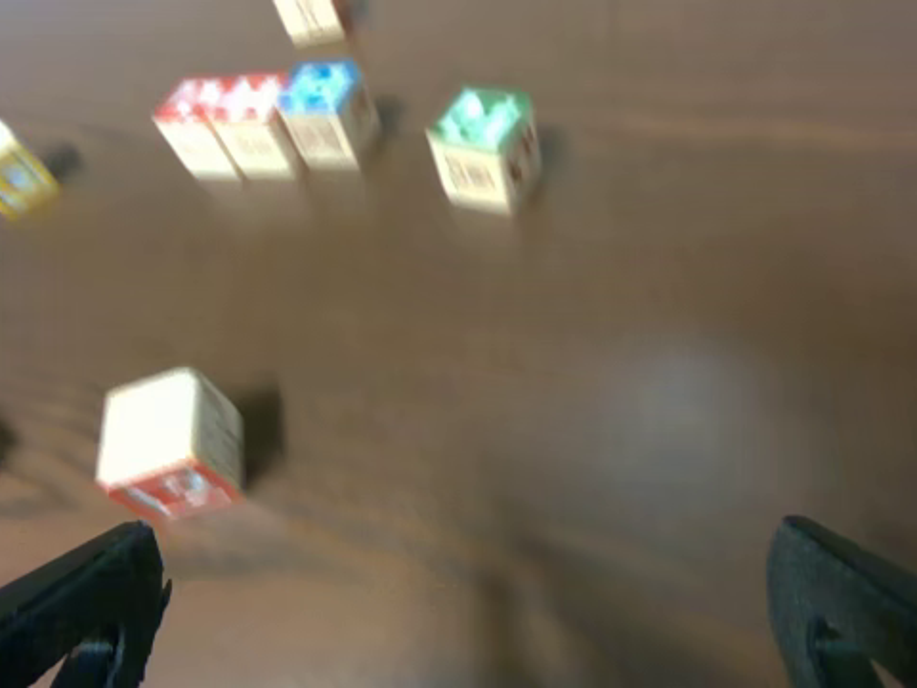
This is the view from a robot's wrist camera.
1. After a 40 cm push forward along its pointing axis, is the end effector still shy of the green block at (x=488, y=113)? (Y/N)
N.
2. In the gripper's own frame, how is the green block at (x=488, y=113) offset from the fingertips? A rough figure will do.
Go 1 cm to the right, 5 cm up and 17 cm forward.
